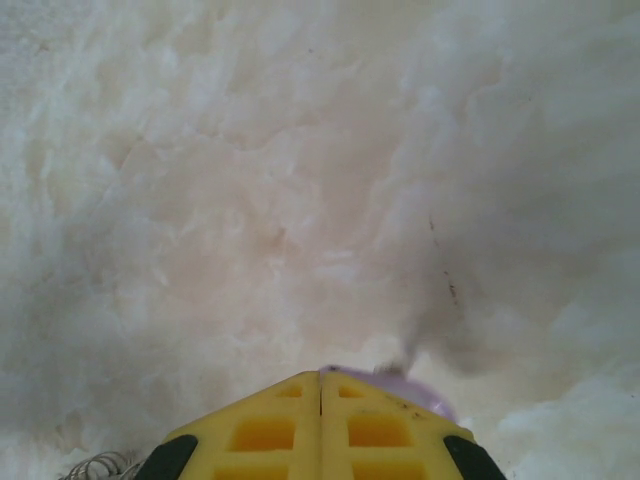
Farther one, the surface at (598,326) or the surface at (281,280)? Answer in a sentence. Answer: Of the surface at (598,326) and the surface at (281,280), the more remote from the camera is the surface at (281,280).
Farther one, the surface at (467,146) or the surface at (295,189)? Answer in a sentence. Answer: Of the surface at (467,146) and the surface at (295,189), the more remote from the camera is the surface at (295,189).
Farther one, the surface at (242,189) or the surface at (492,408)? Answer in a sentence. Answer: Of the surface at (242,189) and the surface at (492,408), the more remote from the camera is the surface at (242,189).
What's the distance to the surface at (460,210) from the camera position? A rough figure will do. Answer in a sentence. Answer: The range from the camera to the surface at (460,210) is 14 centimetres.
Could you tell me how far apart the surface at (598,326) and the surface at (242,189) really are? A rough figure will do. Answer in a sentence. Answer: The straight-line distance between the surface at (598,326) and the surface at (242,189) is 15 centimetres.
